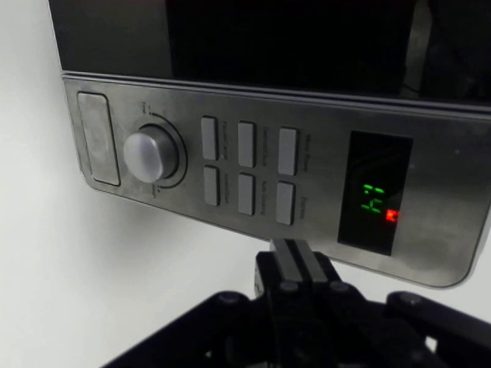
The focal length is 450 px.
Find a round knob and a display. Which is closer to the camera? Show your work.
Round knob: at (151, 156), depth ~ 23.7 cm
Display: at (378, 153), depth ~ 17.3 cm
Depths: 17.3 < 23.7
Closer to the camera: display
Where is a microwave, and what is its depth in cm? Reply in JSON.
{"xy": [305, 118], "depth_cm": 18.6}
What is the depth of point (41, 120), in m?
0.273
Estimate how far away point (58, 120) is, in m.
0.283
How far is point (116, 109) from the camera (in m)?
0.254
